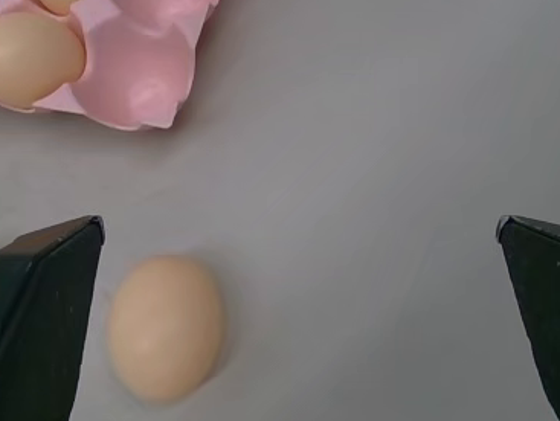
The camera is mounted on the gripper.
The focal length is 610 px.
Is the surface at (174, 371) or is the surface at (238, 64) the farther one from the camera?
Answer: Looks like the surface at (238, 64).
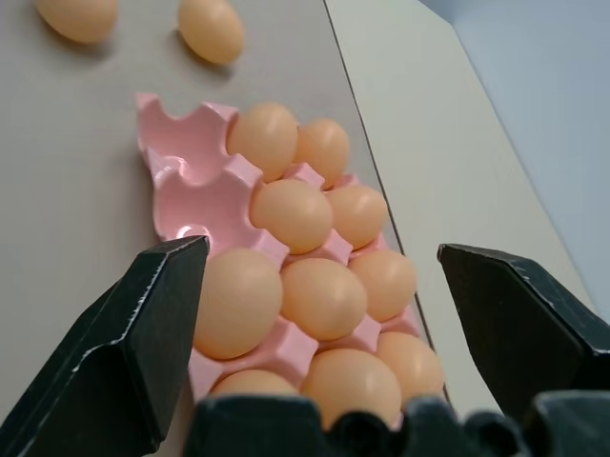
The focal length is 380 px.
Is the surface at (444, 262) or is the surface at (493, 281) the farther one from the camera?
Answer: Looks like the surface at (444, 262).
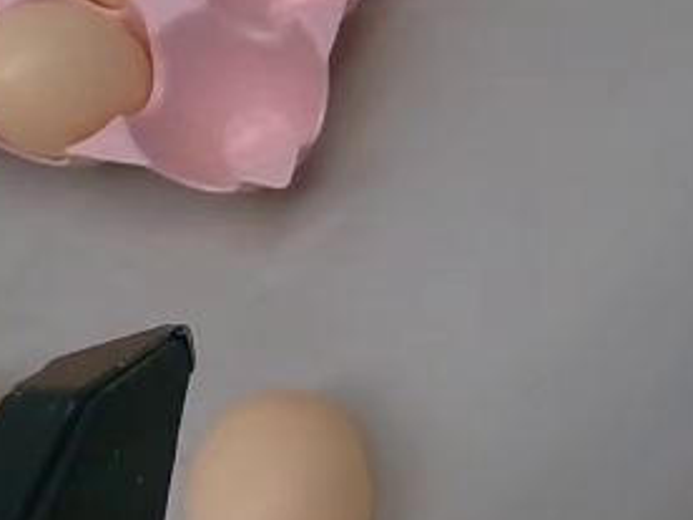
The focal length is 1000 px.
Is the surface at (340, 443) or is the surface at (99, 61) the farther one from the camera?
Answer: Looks like the surface at (99, 61).
